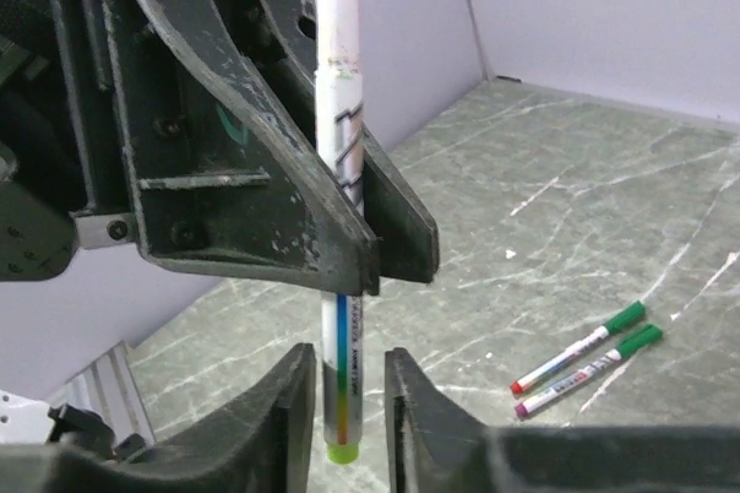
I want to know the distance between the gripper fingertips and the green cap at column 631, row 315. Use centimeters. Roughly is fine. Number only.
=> 40
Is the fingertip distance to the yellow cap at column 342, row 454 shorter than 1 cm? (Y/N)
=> N.
